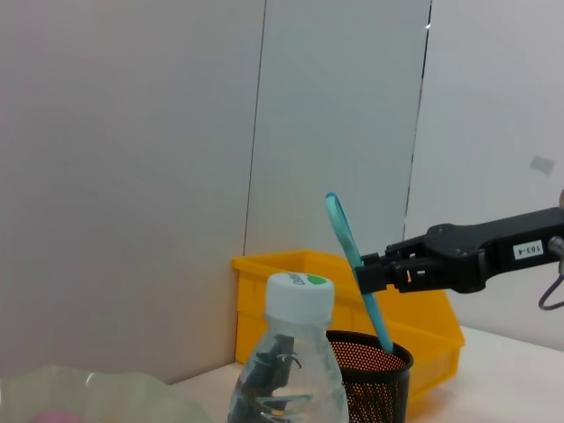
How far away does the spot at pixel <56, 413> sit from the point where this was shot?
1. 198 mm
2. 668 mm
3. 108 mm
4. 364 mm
4
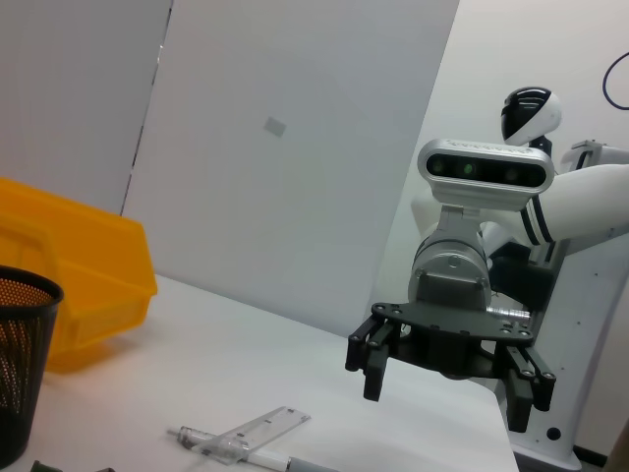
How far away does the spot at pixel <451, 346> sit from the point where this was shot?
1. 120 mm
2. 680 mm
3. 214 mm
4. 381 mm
4
